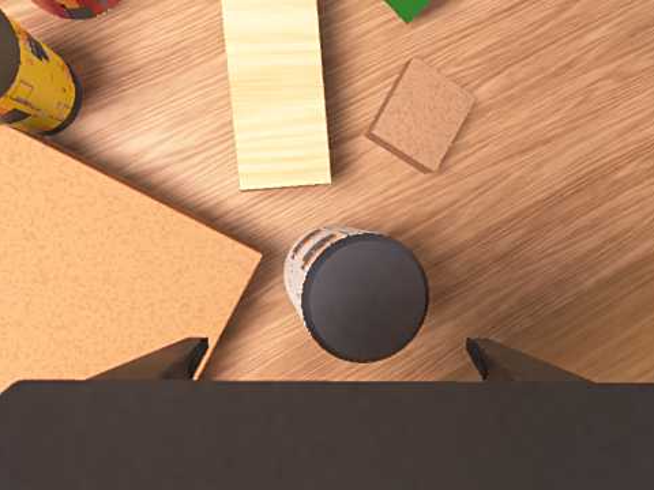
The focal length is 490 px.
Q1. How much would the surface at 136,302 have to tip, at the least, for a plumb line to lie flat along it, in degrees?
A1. 90

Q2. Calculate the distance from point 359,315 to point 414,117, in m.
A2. 0.163

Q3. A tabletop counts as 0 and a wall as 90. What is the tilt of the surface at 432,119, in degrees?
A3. 0

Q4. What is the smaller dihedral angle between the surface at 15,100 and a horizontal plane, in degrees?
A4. 90

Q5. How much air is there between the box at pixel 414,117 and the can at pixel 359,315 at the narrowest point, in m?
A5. 0.066

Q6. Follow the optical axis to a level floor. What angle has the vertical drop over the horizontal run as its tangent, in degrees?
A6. 79

